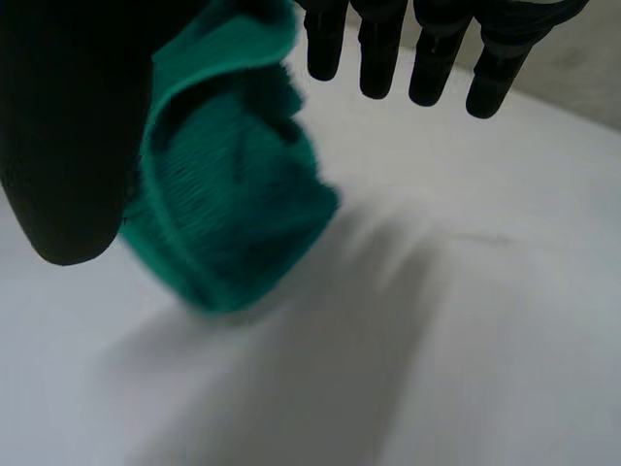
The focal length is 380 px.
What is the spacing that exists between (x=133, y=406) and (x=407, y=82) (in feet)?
1.58

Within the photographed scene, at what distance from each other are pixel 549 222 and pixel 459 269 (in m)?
0.12

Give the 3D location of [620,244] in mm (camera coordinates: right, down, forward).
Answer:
(246, 11, 297)

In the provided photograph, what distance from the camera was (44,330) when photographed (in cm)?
19.4

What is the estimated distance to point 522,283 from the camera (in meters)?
0.23

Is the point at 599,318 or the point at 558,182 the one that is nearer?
the point at 599,318

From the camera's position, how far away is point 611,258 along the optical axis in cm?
27.7

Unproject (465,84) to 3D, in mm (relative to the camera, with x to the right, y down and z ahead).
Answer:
(243, -222, 583)

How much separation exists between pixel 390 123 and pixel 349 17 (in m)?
0.49

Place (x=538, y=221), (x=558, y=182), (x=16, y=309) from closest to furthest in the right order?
(x=16, y=309) < (x=538, y=221) < (x=558, y=182)

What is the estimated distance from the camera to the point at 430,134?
381 millimetres

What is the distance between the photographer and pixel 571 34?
0.58 meters

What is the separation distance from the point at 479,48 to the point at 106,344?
0.71 metres

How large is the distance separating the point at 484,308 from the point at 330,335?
0.304 ft

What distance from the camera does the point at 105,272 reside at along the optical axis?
0.22 metres

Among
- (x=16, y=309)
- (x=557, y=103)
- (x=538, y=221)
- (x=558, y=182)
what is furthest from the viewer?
(x=557, y=103)

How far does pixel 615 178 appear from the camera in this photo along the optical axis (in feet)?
1.36

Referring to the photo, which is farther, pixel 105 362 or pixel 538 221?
pixel 538 221

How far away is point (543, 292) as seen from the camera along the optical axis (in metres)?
0.23

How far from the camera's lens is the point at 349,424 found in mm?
166

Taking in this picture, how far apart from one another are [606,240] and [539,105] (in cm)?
40.3

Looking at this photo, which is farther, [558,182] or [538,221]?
[558,182]

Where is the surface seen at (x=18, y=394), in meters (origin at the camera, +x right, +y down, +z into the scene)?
(-0.131, 0.075, 0.172)
